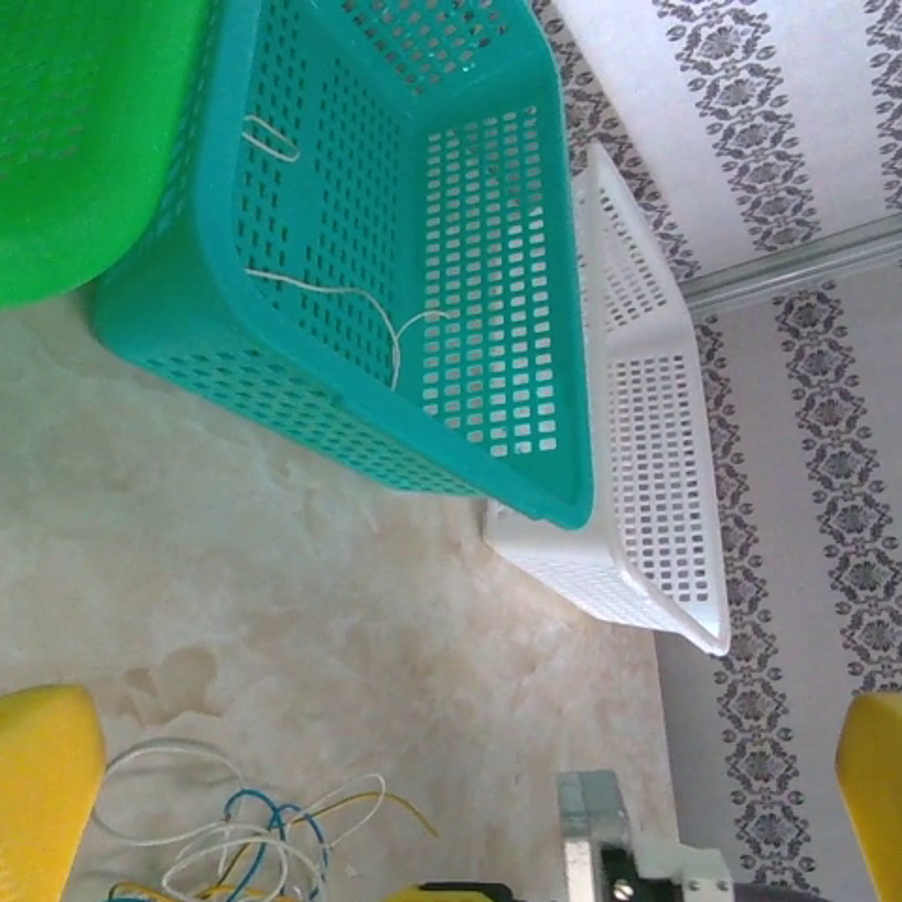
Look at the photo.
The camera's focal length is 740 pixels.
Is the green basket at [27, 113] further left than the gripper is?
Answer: Yes
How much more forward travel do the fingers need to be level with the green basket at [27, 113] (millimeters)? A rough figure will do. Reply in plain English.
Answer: The forward distance from the fingertips along the tool axis to the green basket at [27, 113] is 149mm.
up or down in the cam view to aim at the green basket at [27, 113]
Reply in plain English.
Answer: In the camera picture, the jaws need to travel toward the green basket at [27, 113] by going up.
